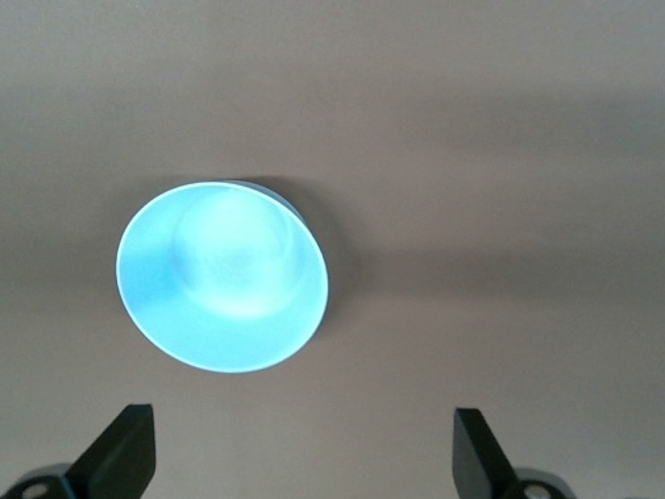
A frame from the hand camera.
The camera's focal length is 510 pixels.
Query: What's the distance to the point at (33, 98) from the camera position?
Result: Somewhere near 29.7 centimeters.
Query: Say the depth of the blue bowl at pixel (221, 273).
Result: Looks like 33.3 centimeters.
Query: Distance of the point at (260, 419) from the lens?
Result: Close to 38.2 centimeters.
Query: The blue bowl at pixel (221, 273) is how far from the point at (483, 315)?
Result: Just about 17.4 centimeters.
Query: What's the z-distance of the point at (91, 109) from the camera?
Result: 29.8 centimeters or so.
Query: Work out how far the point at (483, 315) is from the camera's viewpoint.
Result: 33.6 centimeters, roughly.
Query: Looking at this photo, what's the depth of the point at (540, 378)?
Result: Around 35.3 centimeters.
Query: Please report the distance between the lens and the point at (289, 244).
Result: Close to 32.0 centimeters.
